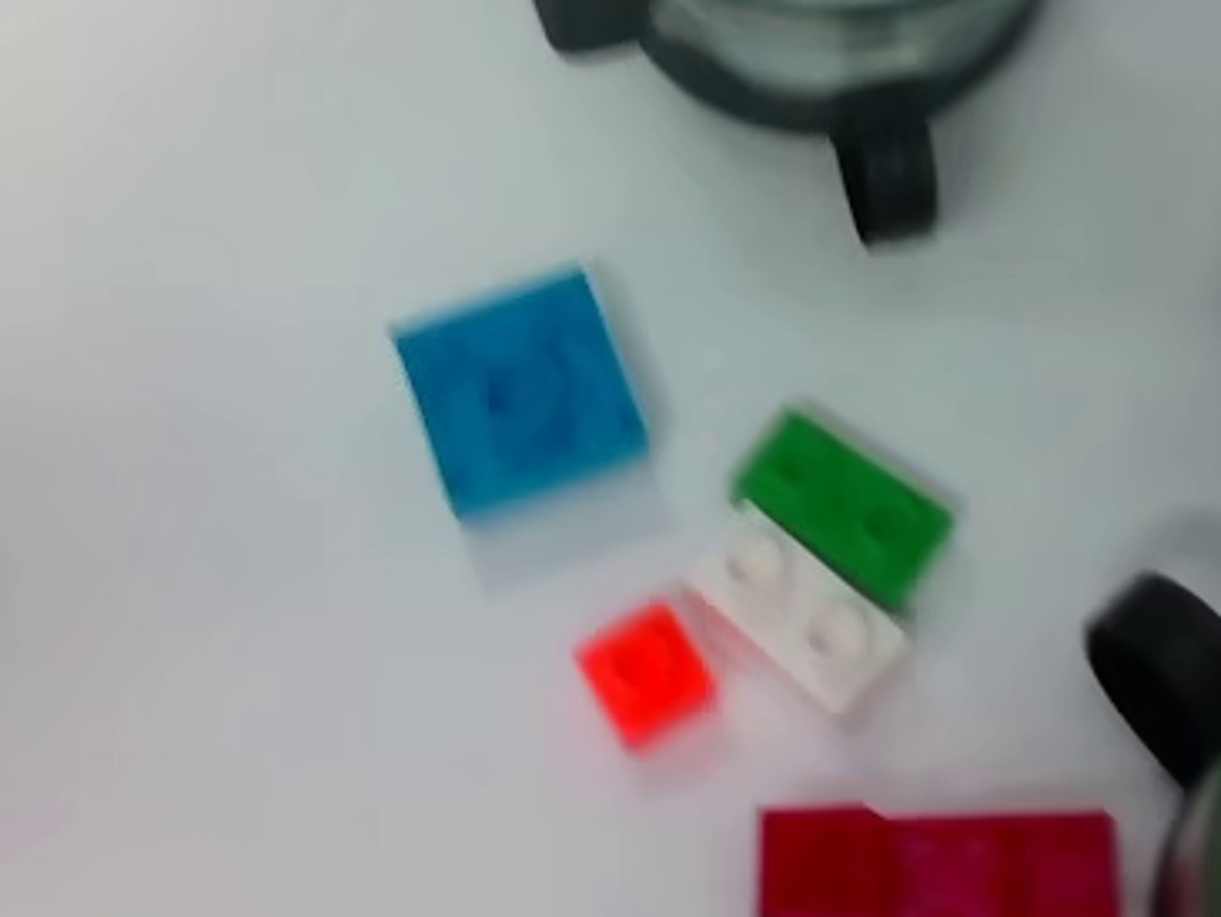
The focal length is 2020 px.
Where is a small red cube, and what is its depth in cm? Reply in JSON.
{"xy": [647, 674], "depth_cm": 28.7}
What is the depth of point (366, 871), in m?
0.282
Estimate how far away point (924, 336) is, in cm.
31.7
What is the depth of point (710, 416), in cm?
31.2
